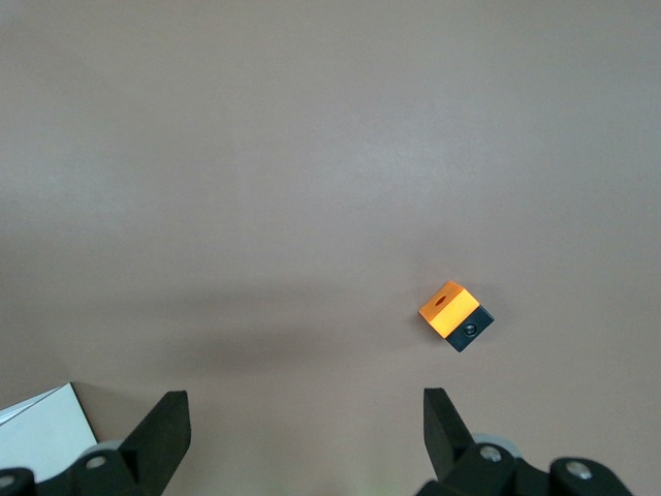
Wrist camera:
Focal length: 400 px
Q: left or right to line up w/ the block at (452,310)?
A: Right
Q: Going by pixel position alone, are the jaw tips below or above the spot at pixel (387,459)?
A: Above
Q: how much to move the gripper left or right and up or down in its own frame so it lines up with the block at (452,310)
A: Right 18.6 centimetres / down 7.4 centimetres
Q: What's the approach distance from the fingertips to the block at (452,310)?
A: 39.9 centimetres
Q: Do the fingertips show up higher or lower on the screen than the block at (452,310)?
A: Lower
